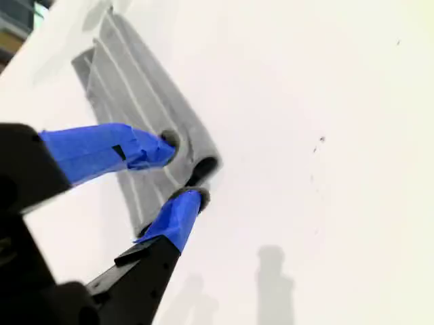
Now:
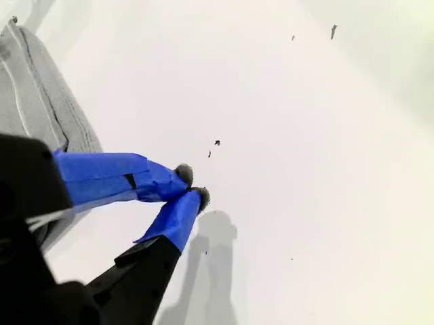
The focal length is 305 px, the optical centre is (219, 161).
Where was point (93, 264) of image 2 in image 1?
[218, 220]
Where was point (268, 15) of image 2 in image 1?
out of view
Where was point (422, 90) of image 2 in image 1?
out of view
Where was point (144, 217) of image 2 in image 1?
[258, 184]
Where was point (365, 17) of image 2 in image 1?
out of view
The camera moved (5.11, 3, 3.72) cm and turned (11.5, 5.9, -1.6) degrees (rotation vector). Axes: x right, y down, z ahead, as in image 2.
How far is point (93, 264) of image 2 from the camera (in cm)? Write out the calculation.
In image 1: (218, 220)
Lens distortion: small
With the camera's turn undone = (218, 220) rotated by (-11.5, -5.9, 1.6) degrees = (183, 287)
Disparity in x = 183 - 93 = 90 px
Pixels from centre = 183 - 219 = -36 px
Depth = (focal length * move right - pixels from centre * move ahead) / disparity = (305 * 5.11 - (-36) * 3.72) / 90 = (1558.55 - (-133.92)) / 90 = 1692.47 / 90 = 18.8 cm
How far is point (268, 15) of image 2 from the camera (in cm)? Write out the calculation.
In image 1: out of view, so can't triangulate
Depth ~ 19.7 cm
